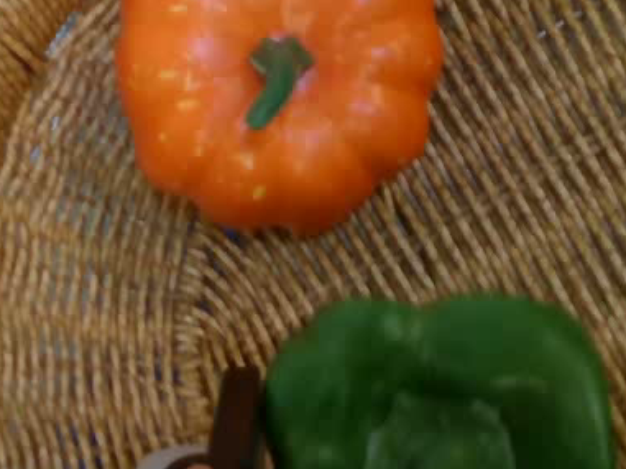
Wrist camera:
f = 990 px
From the surface at (483, 221), how far is the surface at (41, 97)?
The distance is about 4.7 inches.

Say the depth of the surface at (41, 97).
10.0 inches, roughly.

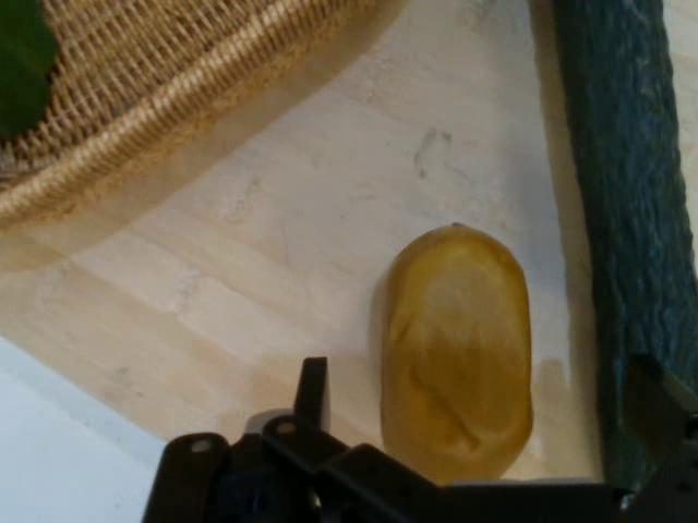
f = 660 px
From the surface at (17, 305), how far is the surface at (554, 101)?
The distance is about 10.2 inches.

Say the depth of the surface at (360, 263).
11.2 inches, roughly.

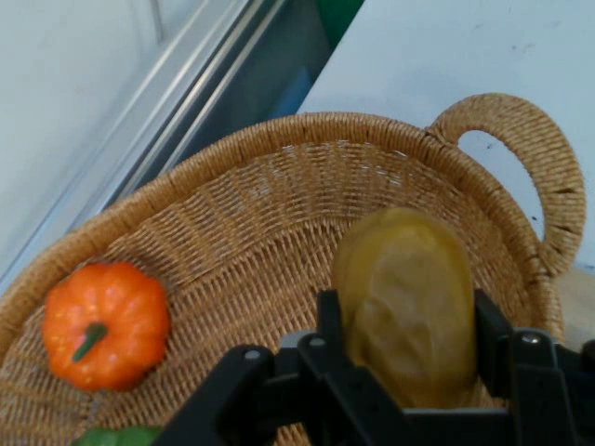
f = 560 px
From the surface at (50, 34), how far is the surface at (516, 31)?
The distance is about 15.5 inches.

Say the depth of the surface at (516, 31).
18.5 inches, roughly.

